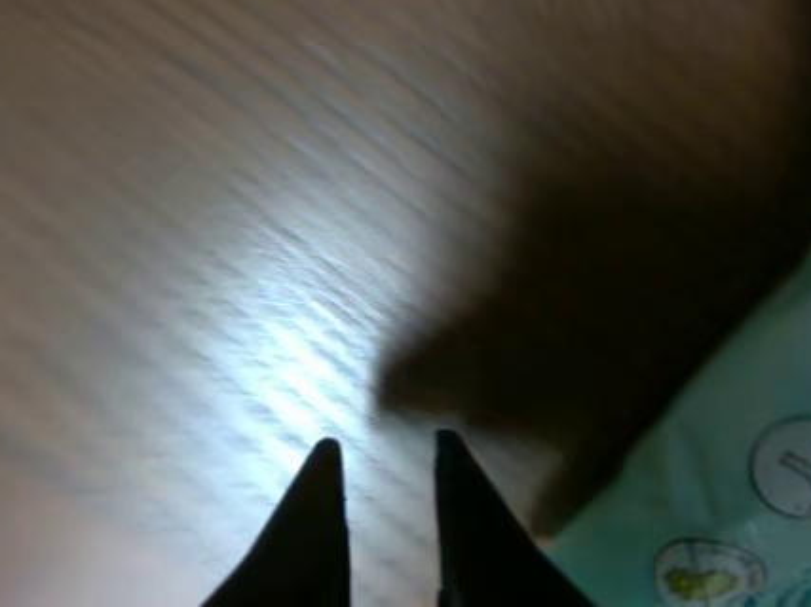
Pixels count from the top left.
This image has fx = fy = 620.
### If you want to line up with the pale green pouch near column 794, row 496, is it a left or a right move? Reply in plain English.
Right, as far as I can tell.

